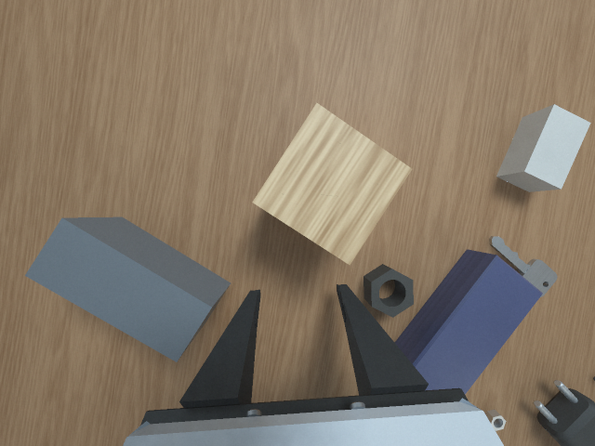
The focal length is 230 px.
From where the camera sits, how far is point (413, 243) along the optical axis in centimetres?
15.0

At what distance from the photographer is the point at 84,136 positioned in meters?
0.136

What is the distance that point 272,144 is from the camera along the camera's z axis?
14.3 centimetres

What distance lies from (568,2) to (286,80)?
7.60 inches

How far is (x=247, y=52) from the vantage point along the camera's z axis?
0.140 metres

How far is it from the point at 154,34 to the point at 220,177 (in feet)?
0.303

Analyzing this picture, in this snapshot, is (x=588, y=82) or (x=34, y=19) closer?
(x=34, y=19)

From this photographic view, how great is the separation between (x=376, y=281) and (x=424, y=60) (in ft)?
0.469

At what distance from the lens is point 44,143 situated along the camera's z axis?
13.5 centimetres

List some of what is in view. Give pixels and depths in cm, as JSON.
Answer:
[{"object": "key", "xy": [528, 269], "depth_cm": 15.2}, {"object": "block", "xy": [467, 321], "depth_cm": 12.8}, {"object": "nut", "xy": [399, 294], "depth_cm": 14.3}, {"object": "charger", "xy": [568, 417], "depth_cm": 14.6}]

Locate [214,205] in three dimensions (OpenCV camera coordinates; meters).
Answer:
(-0.052, -0.011, 0.142)

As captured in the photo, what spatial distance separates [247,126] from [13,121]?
0.446ft

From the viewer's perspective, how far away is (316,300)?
0.148 m

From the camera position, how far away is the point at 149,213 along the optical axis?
0.459 feet

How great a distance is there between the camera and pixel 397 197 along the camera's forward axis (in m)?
0.148

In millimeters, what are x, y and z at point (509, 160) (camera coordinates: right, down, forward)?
(136, -40, 147)
